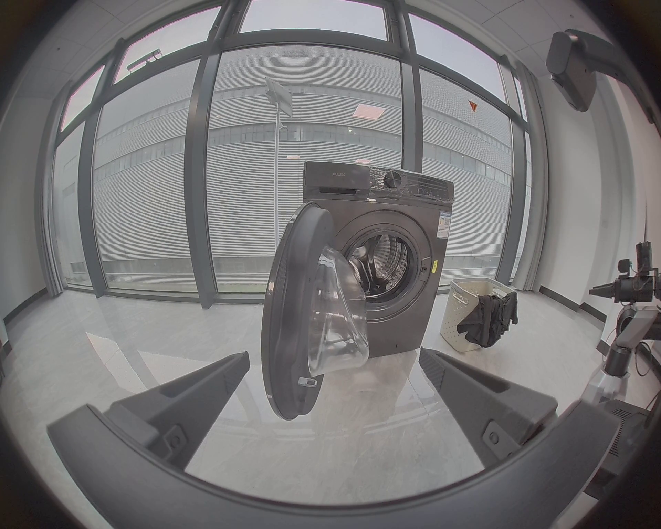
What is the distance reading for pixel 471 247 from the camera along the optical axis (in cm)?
146.6

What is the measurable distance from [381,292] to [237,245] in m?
1.017

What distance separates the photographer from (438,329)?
994 millimetres

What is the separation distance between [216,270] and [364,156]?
1356mm

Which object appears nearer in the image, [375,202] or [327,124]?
[375,202]

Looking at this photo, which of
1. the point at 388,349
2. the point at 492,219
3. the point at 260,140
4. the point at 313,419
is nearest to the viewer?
the point at 313,419

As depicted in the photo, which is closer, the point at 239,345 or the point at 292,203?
the point at 239,345

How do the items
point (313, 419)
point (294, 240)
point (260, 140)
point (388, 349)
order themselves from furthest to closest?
point (260, 140)
point (388, 349)
point (313, 419)
point (294, 240)

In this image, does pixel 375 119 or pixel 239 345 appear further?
pixel 375 119

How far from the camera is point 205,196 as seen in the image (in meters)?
1.040

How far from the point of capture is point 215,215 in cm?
110.0

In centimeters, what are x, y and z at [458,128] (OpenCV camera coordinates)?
(109.9, -116.3, 108.2)

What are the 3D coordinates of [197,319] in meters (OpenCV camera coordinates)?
(-0.877, 0.365, 0.993)

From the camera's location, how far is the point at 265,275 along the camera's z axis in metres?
1.285

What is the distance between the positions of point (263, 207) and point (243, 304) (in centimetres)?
71.8

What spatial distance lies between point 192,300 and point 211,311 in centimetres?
26.2

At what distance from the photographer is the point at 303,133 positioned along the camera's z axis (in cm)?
101.2

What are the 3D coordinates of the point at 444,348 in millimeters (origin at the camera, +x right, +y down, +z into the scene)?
(638, 464, 830)

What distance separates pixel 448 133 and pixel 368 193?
4.329ft

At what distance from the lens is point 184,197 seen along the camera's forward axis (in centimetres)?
89.5

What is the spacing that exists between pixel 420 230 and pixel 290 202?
85.1cm

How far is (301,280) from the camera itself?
0.715ft

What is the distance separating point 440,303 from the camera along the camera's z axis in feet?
4.316
